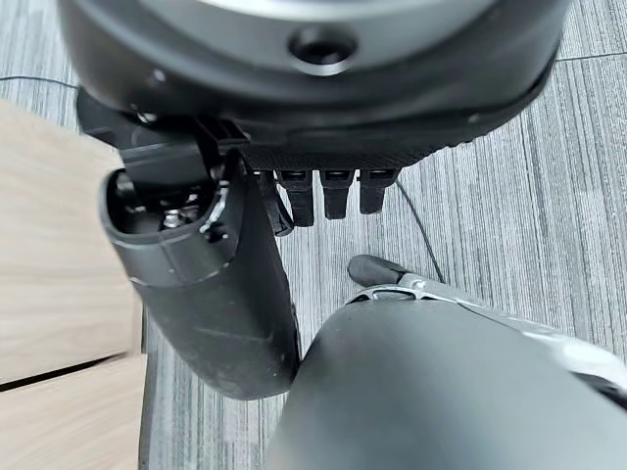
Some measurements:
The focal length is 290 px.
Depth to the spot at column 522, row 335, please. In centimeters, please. 9.4 cm
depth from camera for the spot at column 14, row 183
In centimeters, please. 38.8 cm
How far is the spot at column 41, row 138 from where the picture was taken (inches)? 16.5 in
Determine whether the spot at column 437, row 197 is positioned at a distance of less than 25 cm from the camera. no
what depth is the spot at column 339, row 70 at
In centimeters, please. 4.8 cm
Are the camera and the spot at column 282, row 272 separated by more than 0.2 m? no
